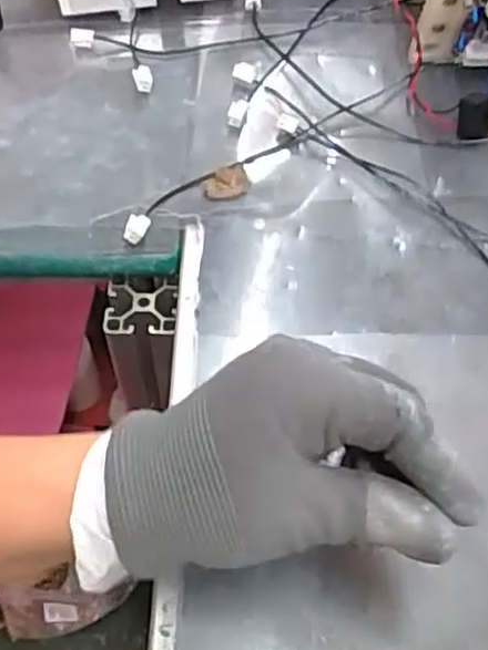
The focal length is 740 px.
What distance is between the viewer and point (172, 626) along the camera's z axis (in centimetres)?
29.6

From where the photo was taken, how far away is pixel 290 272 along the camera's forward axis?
391 mm

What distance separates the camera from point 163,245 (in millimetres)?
410

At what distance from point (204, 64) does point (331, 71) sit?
0.274ft

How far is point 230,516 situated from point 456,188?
27.1 cm

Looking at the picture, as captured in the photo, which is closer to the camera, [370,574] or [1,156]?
[370,574]

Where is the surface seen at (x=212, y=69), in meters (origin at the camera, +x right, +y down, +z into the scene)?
(-0.020, -0.167, 0.487)

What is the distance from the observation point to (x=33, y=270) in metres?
0.41

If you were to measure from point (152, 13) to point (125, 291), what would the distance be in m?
0.22

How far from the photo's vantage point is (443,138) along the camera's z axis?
17.83 inches

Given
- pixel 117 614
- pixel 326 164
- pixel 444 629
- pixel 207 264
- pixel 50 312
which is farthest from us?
pixel 117 614

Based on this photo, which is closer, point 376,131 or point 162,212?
point 162,212

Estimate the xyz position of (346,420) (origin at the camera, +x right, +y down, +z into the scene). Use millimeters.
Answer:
(33, 31, 235)

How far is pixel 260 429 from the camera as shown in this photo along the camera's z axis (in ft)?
0.80

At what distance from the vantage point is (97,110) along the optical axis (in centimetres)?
46.2

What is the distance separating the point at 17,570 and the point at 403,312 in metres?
0.22

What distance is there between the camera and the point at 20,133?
0.45 meters

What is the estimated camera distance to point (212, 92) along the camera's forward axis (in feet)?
1.55

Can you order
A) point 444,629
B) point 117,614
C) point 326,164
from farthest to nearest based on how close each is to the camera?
point 117,614, point 326,164, point 444,629

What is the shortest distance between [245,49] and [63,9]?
4.95 inches

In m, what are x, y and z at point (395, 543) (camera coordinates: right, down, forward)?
(0.050, 0.072, 0.239)

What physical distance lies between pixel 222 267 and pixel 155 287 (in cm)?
4.7

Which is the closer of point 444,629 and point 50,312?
point 444,629
